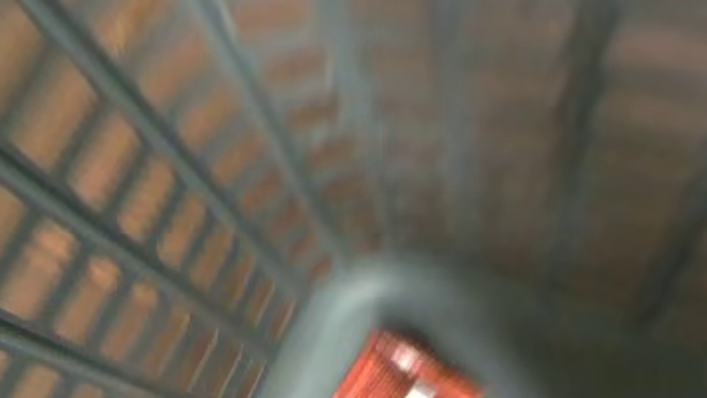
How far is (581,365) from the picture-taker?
274 millimetres

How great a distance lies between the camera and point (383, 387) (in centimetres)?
28.3

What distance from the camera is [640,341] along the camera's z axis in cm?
27.5

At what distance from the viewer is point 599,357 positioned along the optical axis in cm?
27.4

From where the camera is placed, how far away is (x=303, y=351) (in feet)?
0.983

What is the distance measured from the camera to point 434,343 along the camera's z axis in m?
0.291

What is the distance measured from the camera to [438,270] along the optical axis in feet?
0.987

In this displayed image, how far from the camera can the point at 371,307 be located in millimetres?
303
